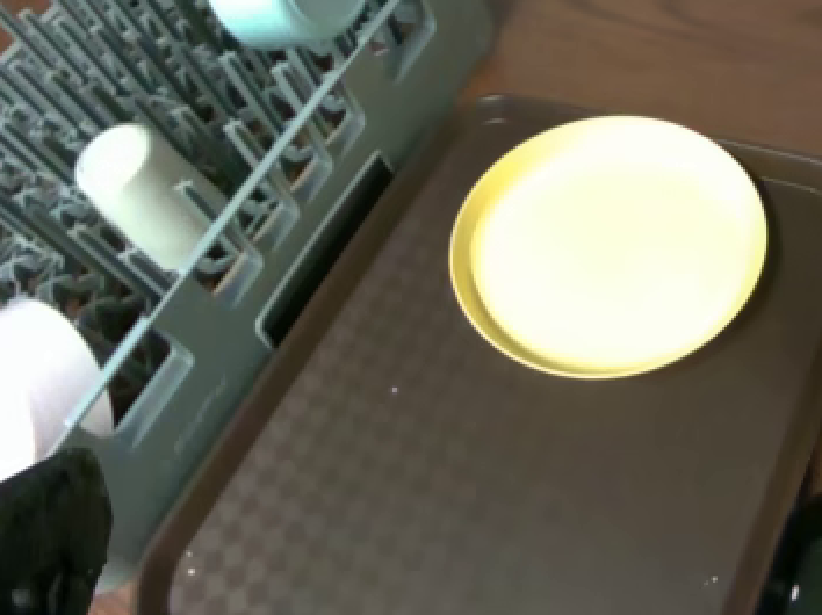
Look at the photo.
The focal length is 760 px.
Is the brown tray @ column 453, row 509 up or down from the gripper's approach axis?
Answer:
down
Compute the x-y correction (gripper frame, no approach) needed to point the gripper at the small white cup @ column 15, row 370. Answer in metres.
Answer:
left by 0.242m, then down by 0.155m
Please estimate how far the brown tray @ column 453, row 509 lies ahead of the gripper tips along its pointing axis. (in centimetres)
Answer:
about 23.0cm
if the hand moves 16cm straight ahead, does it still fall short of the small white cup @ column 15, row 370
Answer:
yes
